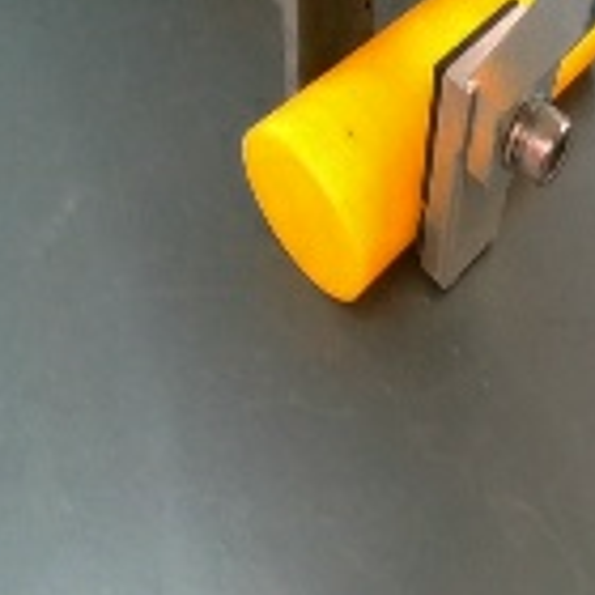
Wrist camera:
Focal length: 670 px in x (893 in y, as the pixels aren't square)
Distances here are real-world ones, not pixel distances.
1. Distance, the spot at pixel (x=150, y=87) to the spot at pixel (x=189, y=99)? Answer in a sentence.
Going straight from the spot at pixel (x=150, y=87) to the spot at pixel (x=189, y=99) covers 1.0 cm.
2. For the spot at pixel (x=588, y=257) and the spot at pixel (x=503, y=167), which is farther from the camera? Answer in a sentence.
Between the spot at pixel (x=588, y=257) and the spot at pixel (x=503, y=167), the more distant from the lens is the spot at pixel (x=588, y=257).
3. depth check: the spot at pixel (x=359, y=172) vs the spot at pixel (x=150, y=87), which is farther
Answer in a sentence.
Depth comparison of the spot at pixel (x=359, y=172) and the spot at pixel (x=150, y=87): the farther is the spot at pixel (x=150, y=87).
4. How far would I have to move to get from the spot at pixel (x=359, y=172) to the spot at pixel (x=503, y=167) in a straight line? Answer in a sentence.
As the crow flies, the spot at pixel (x=359, y=172) to the spot at pixel (x=503, y=167) is 2.7 cm.
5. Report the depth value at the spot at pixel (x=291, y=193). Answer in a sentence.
The depth of the spot at pixel (x=291, y=193) is 13.1 cm.
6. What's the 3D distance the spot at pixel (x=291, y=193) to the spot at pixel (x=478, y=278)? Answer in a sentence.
Going straight from the spot at pixel (x=291, y=193) to the spot at pixel (x=478, y=278) covers 4.3 cm.
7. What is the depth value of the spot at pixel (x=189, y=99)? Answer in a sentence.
The spot at pixel (x=189, y=99) sits 16.6 cm from the camera.
